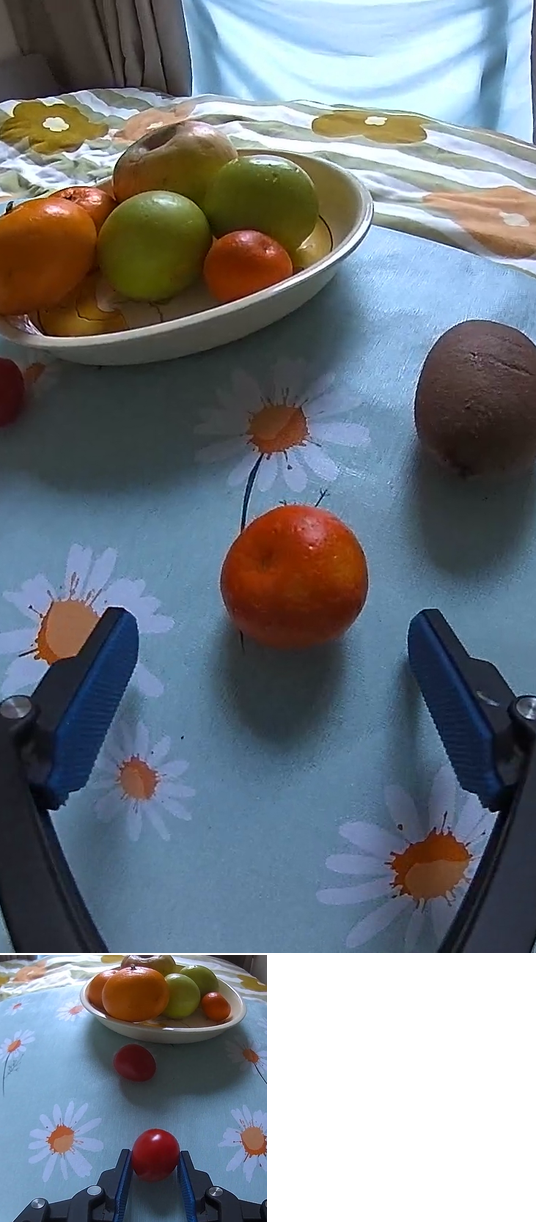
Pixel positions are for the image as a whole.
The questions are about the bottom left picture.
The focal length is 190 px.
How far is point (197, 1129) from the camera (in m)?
0.142
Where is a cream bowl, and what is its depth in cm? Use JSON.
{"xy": [236, 1008], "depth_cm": 19.3}
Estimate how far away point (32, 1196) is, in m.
0.106
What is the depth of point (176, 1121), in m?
0.144
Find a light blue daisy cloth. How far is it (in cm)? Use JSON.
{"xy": [33, 1091], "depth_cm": 15.0}
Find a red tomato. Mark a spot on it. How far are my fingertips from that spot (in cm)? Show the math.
Where the fingertips would meet: pixel (155, 1156), depth ≈ 13.1 cm
Red tomato: pixel (155, 1158), depth ≈ 10.2 cm
Forward = object depth − fingertip depth = 10.2 − 13.1 = -2.9 cm
Right of the fingertips ≈ 0.0 cm
Down from the fingertips ≈ -0.6 cm
Distance = √(forward² + right² + down²) = √((-2.9)² + 0.0² + (-0.6)²) = 3.0 cm
